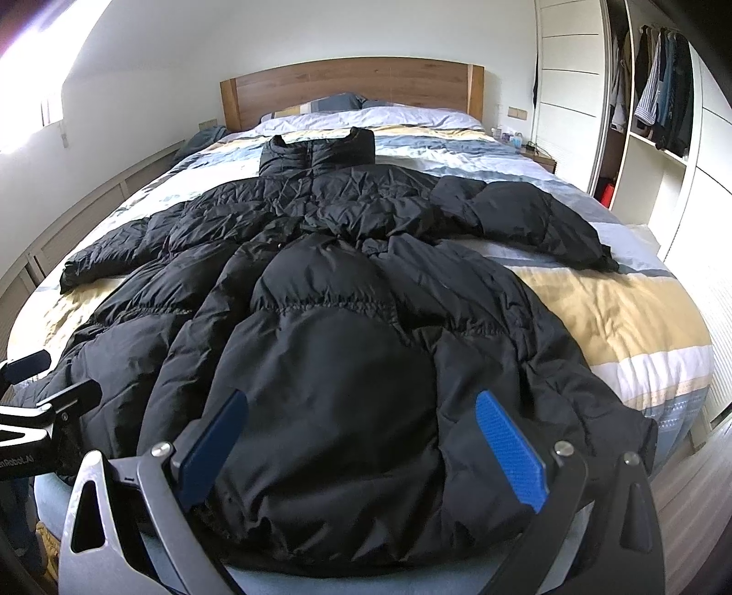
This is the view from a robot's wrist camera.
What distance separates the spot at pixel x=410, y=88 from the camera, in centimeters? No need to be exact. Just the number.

145

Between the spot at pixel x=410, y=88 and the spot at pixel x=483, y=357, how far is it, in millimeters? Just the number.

1981

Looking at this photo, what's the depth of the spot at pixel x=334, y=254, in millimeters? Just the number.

272

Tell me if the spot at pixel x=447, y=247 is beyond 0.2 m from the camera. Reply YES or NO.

YES.

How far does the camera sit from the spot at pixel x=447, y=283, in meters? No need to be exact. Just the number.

0.28

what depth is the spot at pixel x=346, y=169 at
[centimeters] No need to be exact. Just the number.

55

